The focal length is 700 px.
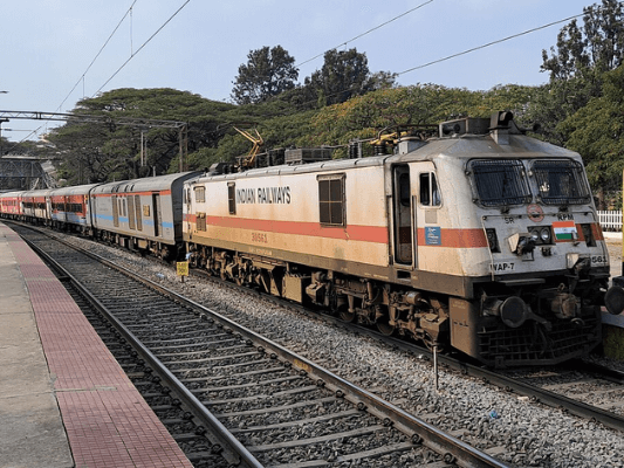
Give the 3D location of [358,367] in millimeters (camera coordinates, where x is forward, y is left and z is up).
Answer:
(9676, -653, -1864)

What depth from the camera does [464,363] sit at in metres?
9.46

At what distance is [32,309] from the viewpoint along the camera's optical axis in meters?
13.2

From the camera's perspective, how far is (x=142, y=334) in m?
12.6

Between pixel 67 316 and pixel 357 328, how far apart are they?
203 inches

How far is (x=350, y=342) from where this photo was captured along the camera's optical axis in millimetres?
11226

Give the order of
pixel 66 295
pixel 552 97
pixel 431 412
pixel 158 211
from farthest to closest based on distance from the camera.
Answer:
pixel 552 97 > pixel 158 211 > pixel 66 295 > pixel 431 412

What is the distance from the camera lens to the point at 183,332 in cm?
1260

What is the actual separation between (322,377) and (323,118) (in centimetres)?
3421

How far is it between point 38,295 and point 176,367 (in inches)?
249

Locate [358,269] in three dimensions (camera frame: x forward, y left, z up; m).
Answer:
(11.22, -0.76, -0.58)

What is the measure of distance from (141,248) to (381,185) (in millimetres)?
19273

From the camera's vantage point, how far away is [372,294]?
11287 mm

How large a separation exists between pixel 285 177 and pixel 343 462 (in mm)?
8202

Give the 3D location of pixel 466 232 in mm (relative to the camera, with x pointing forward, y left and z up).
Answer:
(8827, -1974, 23)

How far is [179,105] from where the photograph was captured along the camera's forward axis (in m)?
67.3

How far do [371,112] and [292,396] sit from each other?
29393 mm

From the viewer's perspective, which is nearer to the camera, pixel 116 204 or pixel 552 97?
pixel 116 204

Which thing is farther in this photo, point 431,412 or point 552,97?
point 552,97

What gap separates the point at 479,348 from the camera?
29.1 ft

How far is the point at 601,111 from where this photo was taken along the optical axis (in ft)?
81.9

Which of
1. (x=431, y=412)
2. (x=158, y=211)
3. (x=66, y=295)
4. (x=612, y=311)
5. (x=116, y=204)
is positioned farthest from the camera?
(x=116, y=204)

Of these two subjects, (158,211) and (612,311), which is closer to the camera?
(612,311)
